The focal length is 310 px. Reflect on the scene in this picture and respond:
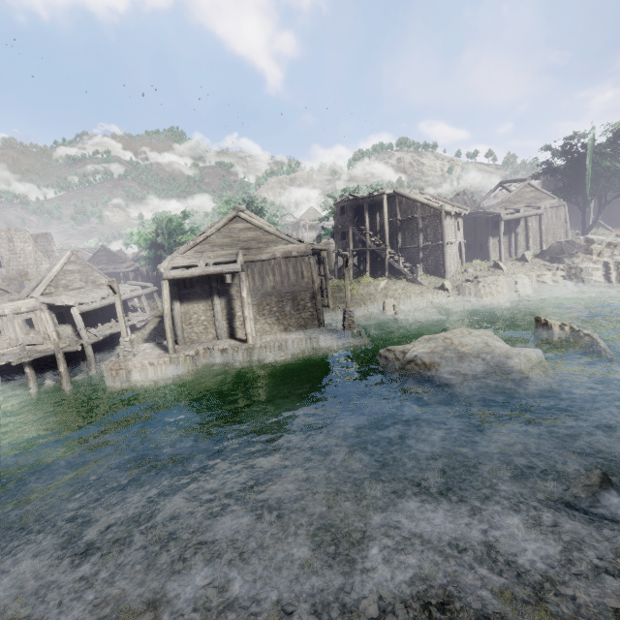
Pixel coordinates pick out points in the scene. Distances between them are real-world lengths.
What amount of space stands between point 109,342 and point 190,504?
74.1ft

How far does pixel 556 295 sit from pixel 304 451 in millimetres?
25029

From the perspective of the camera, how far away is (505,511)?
6434 millimetres

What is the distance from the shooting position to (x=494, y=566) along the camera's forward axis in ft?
17.1

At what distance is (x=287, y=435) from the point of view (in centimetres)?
1108

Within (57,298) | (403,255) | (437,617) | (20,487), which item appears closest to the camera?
(437,617)

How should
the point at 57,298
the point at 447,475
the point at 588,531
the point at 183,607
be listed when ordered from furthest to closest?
the point at 57,298 > the point at 447,475 > the point at 588,531 > the point at 183,607

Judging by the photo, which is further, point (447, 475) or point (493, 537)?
point (447, 475)

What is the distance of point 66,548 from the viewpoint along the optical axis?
723cm

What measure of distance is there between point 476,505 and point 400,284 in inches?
1000

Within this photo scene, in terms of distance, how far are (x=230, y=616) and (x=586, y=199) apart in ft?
165

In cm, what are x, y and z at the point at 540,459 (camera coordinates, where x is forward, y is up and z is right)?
(807, -390, 599)

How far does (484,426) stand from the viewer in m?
10.1

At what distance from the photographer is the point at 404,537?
20.1 ft

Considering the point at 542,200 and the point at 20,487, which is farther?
the point at 542,200

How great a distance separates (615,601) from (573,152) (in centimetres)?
4867

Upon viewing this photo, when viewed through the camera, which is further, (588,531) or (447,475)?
(447,475)

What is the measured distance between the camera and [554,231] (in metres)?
35.5

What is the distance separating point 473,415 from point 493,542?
5.73 metres

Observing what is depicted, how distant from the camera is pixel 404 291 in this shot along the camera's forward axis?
29.2 meters

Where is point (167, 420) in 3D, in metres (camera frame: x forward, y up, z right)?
(13.52, -4.84, -6.23)

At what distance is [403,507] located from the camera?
700cm

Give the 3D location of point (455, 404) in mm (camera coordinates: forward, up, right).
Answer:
(11727, -3573, 5515)
